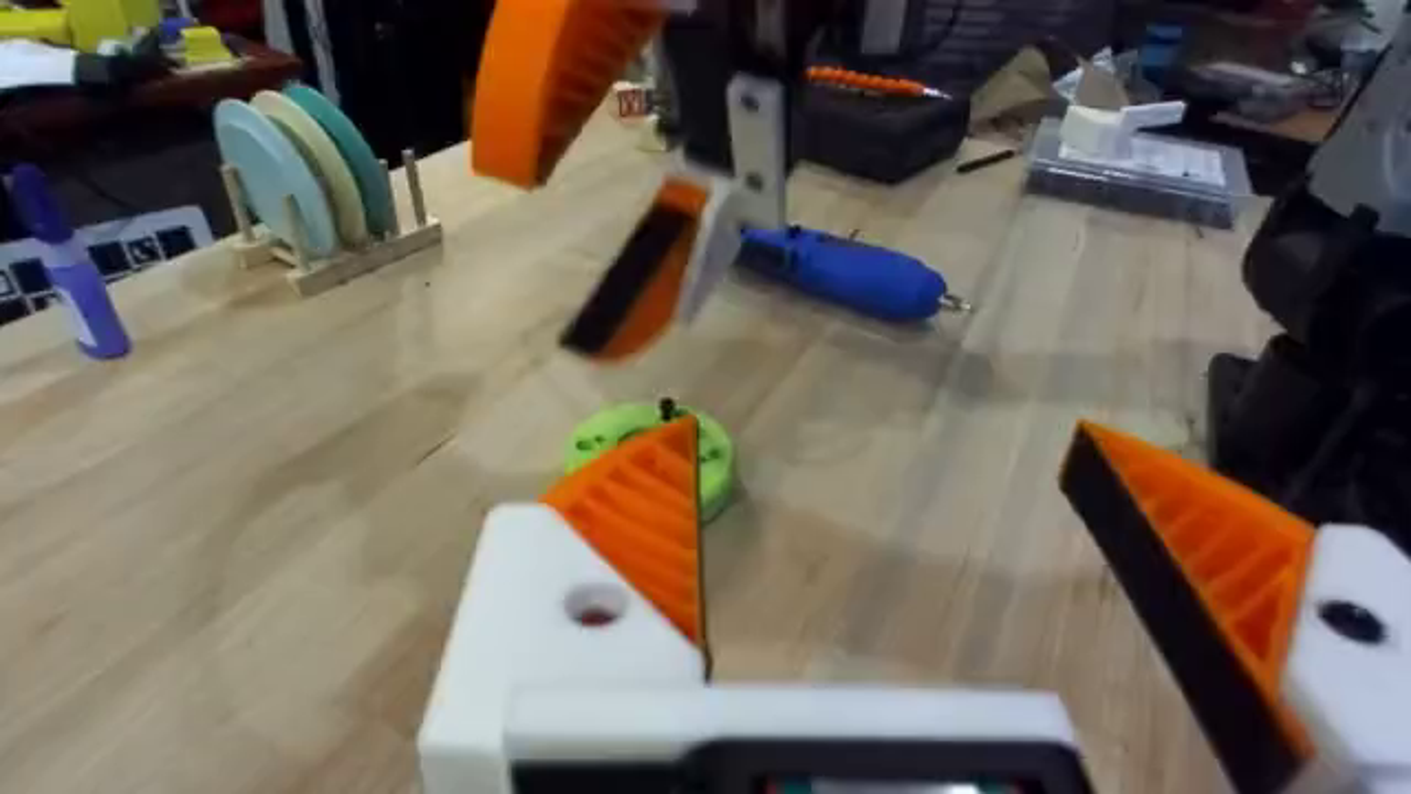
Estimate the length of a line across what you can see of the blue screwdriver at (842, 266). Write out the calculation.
Actual span ~ 4.9 cm
Edge pixels: (831, 303), (851, 238)
Span in pixels = sqrt((851 - 831)**2 + (303 - 238)**2) = 68 px
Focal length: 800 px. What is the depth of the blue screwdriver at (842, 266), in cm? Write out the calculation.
Depth = focal length * actual span / span in pixels = 800 * 4.9 / 68 = 57.6 cm
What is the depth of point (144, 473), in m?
0.411
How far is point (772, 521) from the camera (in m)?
0.406
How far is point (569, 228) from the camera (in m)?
0.675
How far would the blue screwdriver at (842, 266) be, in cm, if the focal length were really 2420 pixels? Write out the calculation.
Depth = focal length * actual span / span in pixels = 2420 * 4.9 / 68 = 174.4 cm
